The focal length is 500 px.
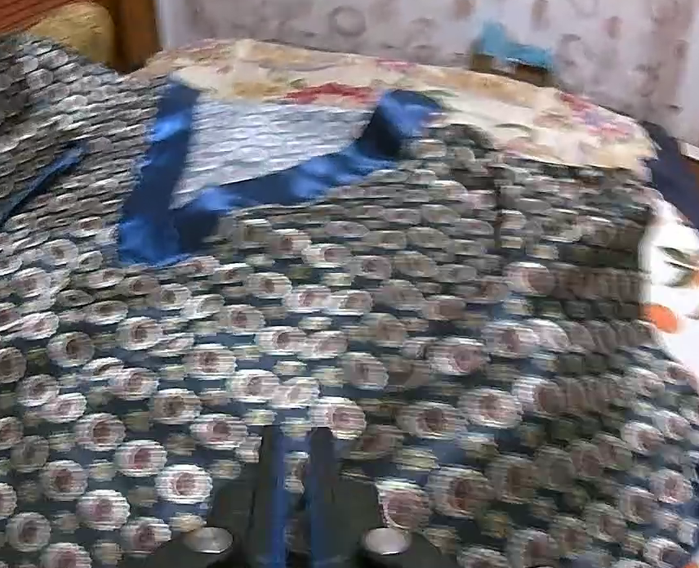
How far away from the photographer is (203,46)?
126.0 cm

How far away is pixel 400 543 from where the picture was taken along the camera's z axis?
7.7 centimetres

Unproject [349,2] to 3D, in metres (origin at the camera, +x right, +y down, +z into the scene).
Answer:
(0.025, -1.103, 1.783)

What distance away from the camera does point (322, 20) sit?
1855 millimetres

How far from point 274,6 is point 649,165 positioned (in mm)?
1582

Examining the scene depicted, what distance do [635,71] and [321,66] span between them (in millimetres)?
1258

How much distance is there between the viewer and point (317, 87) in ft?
3.455

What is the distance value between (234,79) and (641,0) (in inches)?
58.99

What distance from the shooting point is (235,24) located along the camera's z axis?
195.2 centimetres

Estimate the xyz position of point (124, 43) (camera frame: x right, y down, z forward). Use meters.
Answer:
(-0.593, -0.673, 1.187)

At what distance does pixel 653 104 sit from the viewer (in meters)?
1.627

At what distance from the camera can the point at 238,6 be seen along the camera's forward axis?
1899mm

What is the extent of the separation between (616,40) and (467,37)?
579mm

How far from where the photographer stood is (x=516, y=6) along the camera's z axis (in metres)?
1.621

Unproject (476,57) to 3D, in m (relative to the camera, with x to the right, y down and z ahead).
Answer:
(0.475, -0.821, 1.686)

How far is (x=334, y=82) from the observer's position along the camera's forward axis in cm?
108.5
